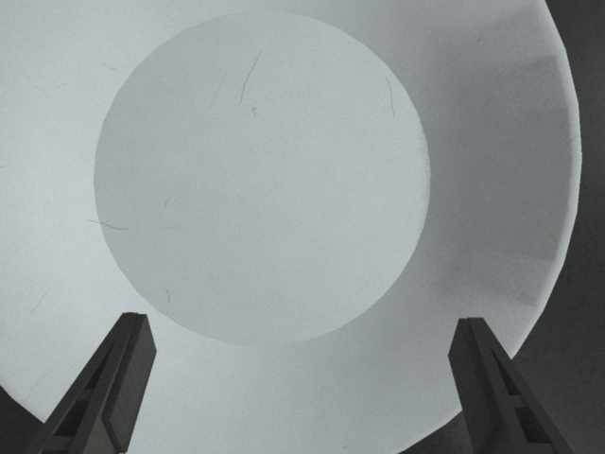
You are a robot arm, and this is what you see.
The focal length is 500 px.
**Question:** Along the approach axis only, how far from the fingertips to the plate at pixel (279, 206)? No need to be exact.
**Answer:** 3 in

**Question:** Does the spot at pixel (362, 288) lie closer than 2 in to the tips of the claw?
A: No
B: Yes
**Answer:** A

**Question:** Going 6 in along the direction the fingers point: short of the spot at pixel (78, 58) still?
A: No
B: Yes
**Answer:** A

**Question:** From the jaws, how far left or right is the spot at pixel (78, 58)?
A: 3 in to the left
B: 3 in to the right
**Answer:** A

